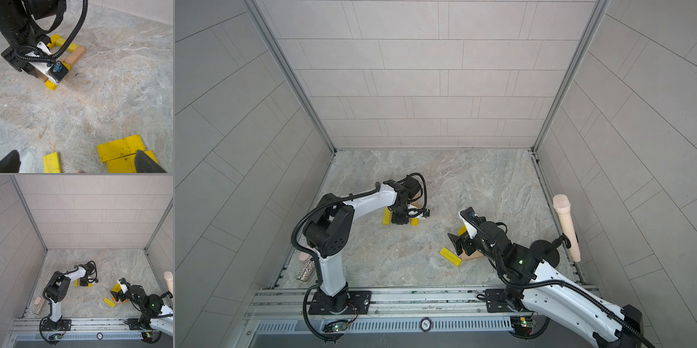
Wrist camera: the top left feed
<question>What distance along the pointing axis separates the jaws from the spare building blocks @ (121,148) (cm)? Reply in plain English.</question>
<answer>The gripper's remaining advance to be level with the spare building blocks @ (121,148) is 9.8 cm.</answer>
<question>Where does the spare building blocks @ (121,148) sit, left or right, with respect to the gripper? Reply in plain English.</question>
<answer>Measured against the claw, the spare building blocks @ (121,148) lies right.</answer>
